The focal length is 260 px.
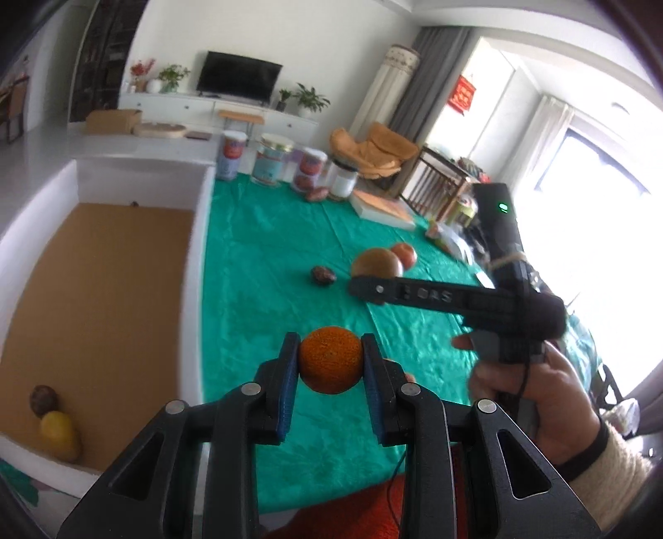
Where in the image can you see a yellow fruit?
[58,431]

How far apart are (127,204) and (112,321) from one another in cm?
26.5

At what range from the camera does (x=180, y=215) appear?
1.349ft

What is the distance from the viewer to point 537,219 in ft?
8.421

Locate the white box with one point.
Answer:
(195, 290)

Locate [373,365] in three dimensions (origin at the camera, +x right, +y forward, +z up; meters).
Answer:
(0.018, 0.095, -0.035)

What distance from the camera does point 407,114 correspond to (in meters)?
2.361

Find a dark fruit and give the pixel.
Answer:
(44, 400)

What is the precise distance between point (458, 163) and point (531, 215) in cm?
149.1

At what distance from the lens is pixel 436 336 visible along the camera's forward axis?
45.9cm

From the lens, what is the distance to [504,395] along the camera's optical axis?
0.504 feet

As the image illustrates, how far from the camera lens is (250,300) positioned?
354 millimetres

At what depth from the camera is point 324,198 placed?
678 mm

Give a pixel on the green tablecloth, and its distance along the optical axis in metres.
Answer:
[269, 249], 0.455 metres

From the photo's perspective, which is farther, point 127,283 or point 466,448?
point 127,283

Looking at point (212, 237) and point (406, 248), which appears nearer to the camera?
point (212, 237)

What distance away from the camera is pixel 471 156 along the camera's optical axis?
8.585 ft

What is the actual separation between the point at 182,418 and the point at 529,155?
3.895 m

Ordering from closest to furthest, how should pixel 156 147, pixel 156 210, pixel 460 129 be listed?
pixel 156 210 → pixel 156 147 → pixel 460 129

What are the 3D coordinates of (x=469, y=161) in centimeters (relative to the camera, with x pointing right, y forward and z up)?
(152.6, 227.3, 122.3)

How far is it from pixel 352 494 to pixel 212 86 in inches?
124.94
